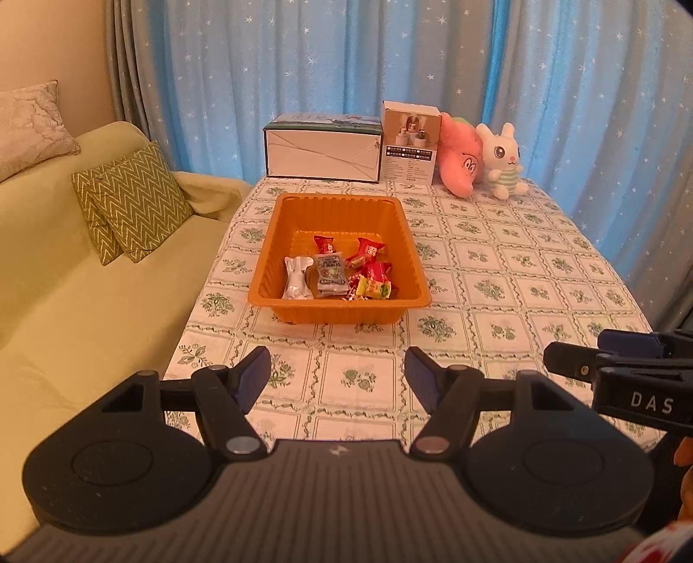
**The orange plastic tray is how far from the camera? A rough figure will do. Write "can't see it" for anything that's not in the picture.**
432mm.

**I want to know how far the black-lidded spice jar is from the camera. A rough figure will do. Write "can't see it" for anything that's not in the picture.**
can't see it

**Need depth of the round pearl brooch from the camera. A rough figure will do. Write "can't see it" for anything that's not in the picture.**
can't see it

